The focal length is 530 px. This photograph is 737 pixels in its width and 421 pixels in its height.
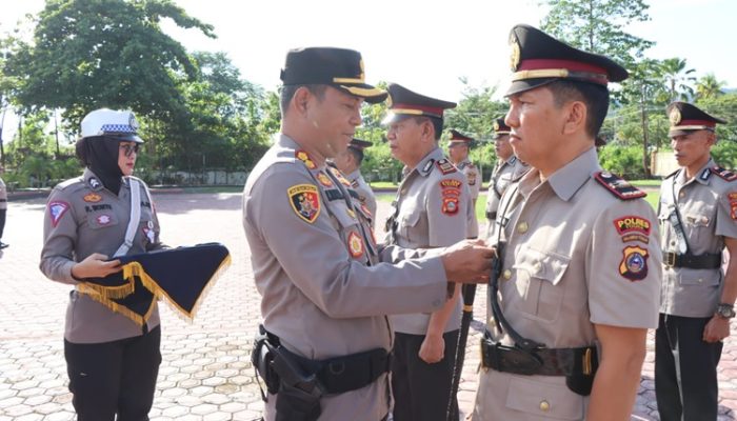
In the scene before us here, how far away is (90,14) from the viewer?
28484 mm

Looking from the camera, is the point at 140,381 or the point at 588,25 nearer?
the point at 140,381

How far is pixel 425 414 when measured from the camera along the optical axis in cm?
322

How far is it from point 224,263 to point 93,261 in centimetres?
69

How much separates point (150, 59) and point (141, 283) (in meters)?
29.7

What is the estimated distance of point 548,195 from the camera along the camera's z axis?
1941mm

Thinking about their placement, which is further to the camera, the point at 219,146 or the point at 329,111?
the point at 219,146

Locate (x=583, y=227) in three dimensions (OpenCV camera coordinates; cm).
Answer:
(71, 6, 174)

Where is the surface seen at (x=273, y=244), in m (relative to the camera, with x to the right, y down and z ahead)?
(-0.35, 0.12, 1.92)

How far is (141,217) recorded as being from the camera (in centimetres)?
339

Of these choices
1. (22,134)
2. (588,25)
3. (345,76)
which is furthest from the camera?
(22,134)

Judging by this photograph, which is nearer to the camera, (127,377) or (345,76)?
(345,76)

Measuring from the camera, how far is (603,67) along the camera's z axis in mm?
1857

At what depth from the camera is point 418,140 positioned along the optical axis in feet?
12.2

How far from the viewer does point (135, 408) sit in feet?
10.4

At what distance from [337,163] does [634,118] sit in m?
51.5

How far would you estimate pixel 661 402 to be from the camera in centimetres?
386

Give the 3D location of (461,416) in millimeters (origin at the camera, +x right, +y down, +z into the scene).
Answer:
(732, 1618, 4141)

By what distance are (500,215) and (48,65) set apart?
31.8 meters

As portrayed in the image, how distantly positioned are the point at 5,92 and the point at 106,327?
31.5 meters

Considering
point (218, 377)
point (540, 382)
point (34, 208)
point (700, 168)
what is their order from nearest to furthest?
point (540, 382)
point (700, 168)
point (218, 377)
point (34, 208)

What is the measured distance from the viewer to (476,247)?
1.97 meters

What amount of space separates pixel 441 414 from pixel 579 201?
6.40 feet
